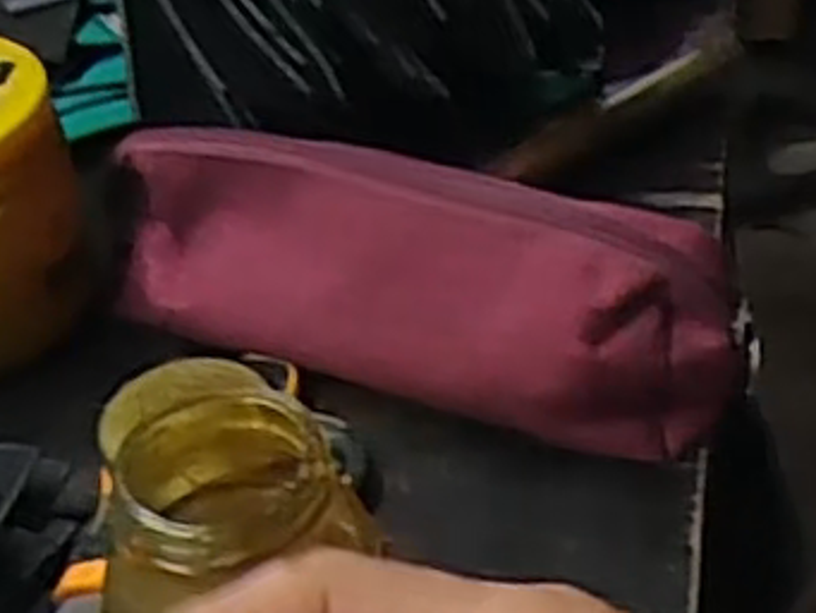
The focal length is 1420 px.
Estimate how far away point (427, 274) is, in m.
0.434
